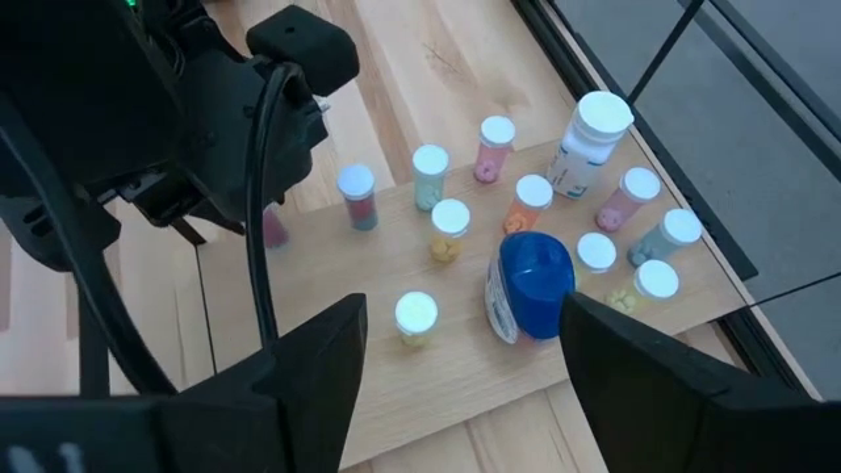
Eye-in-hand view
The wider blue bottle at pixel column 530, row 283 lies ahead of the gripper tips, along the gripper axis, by 127mm.
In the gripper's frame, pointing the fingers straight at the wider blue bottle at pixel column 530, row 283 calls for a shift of 49mm right and 56mm down.
